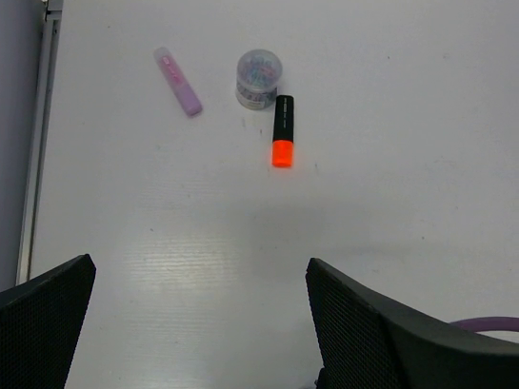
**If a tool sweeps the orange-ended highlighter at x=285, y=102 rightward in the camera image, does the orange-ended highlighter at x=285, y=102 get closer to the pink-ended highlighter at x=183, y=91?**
no

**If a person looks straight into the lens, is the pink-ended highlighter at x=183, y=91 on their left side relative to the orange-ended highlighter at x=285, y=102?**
no

